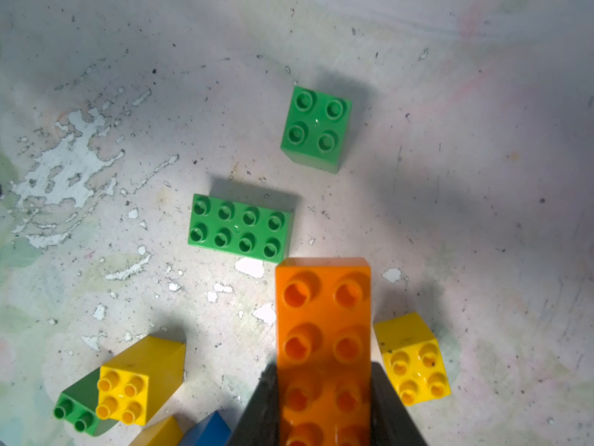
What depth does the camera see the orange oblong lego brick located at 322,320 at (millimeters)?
I'd say 76 mm.

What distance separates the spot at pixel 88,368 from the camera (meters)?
The depth is 0.212 m.

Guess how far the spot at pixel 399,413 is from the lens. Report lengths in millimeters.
I'd estimate 66 mm.

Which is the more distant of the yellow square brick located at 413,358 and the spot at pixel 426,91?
The spot at pixel 426,91 is the farther one.

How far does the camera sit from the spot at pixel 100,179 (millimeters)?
Roughly 202 mm.

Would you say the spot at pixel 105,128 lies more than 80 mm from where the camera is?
yes

